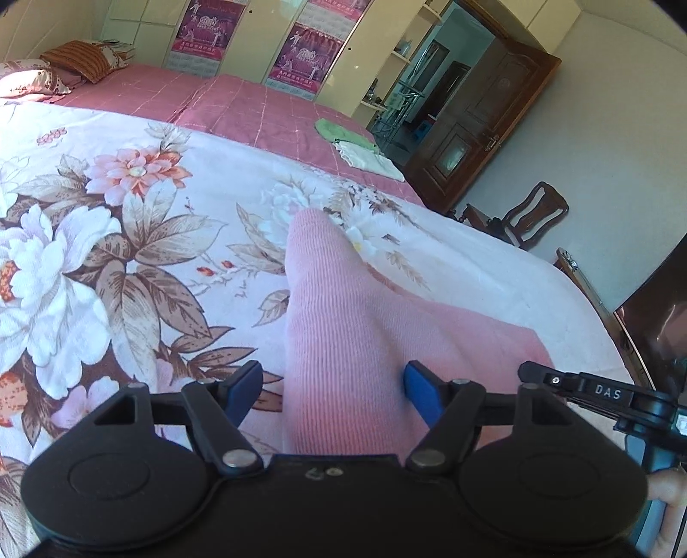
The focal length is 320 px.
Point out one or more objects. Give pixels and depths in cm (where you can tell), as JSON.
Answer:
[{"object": "pink bedsheet", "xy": [241, 107], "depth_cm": 110.0}, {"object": "pink knit garment", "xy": [343, 326]}, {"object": "open door", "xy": [472, 115], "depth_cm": 261.3}, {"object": "floral quilt", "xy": [128, 240], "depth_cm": 17.9}]

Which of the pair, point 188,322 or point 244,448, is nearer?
point 244,448

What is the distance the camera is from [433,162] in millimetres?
3052

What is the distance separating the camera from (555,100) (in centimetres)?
190.7

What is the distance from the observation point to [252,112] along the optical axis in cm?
111.5

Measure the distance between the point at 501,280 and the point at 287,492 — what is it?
0.443 m

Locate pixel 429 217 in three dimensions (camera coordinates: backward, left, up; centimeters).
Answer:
(-43.6, -13.5, 10.6)

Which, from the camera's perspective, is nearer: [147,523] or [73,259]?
[147,523]

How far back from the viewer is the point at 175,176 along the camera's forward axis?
0.241 m

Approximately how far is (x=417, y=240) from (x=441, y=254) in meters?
0.036

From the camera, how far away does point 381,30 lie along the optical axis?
1.737 metres

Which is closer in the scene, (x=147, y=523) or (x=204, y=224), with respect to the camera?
(x=147, y=523)

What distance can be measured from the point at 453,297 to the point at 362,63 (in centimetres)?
236.2

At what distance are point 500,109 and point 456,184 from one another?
88.8cm

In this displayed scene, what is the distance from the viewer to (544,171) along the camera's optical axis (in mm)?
2064

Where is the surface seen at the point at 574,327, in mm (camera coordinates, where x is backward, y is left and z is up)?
(-469, -443, -66)

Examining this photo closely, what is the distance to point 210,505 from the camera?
0.045 m

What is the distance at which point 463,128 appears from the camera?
271.3 centimetres
